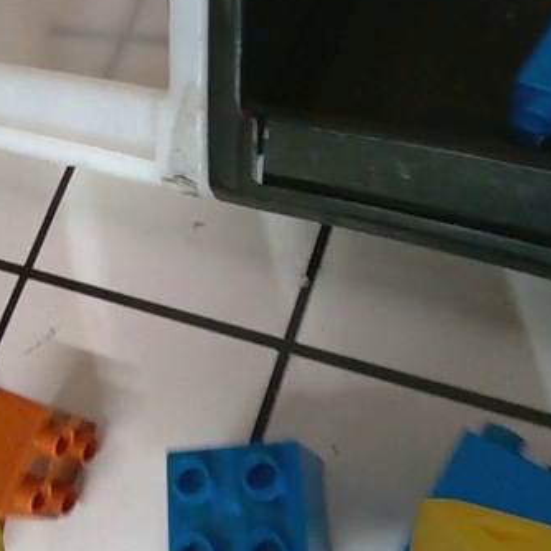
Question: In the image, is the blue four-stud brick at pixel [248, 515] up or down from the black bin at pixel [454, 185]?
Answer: down

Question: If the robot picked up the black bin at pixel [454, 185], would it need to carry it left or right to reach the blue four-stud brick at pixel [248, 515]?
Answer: left

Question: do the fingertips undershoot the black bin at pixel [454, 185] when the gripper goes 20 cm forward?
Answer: no

